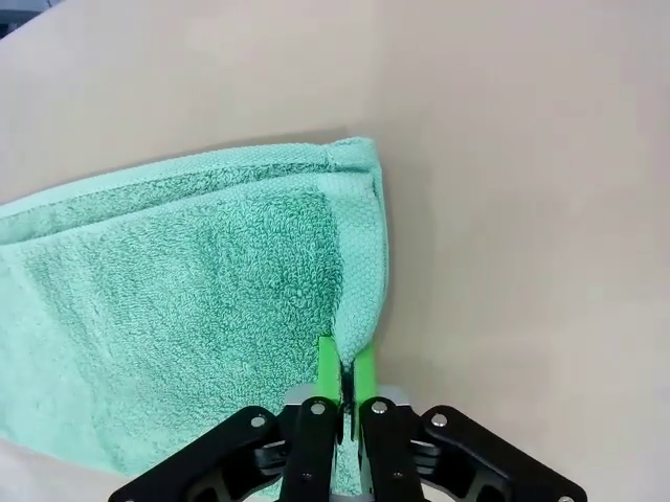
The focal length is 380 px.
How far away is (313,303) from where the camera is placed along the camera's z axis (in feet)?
0.48

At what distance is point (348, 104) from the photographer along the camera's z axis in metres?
0.13

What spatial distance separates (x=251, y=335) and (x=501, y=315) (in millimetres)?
107

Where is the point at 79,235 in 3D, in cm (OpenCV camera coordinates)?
(-12.2, -1.1, 15.1)

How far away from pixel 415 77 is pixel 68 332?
21.0 cm

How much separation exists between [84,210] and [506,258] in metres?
0.19

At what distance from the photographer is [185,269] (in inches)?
5.85

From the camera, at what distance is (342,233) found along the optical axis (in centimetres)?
13.5

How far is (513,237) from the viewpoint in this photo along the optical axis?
0.14m

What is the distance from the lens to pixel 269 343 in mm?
155

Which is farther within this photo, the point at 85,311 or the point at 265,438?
the point at 85,311

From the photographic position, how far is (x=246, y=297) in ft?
0.49

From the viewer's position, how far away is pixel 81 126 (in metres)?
0.14

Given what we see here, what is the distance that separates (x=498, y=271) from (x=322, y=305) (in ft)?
0.24

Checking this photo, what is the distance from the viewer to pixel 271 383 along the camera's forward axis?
161mm

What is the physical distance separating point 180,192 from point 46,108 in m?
0.10

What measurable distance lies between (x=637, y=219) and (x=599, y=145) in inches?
1.55

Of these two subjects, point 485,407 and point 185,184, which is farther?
point 485,407

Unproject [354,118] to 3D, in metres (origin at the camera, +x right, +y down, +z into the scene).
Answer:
(0.006, -0.052, 0.133)

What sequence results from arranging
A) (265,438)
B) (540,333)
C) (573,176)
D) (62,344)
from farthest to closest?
(62,344) > (540,333) > (573,176) > (265,438)

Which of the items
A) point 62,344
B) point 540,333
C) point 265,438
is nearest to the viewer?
point 265,438

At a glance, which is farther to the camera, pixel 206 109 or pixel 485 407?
pixel 485 407

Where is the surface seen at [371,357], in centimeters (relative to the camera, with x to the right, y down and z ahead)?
(1.3, 3.6, 13.6)
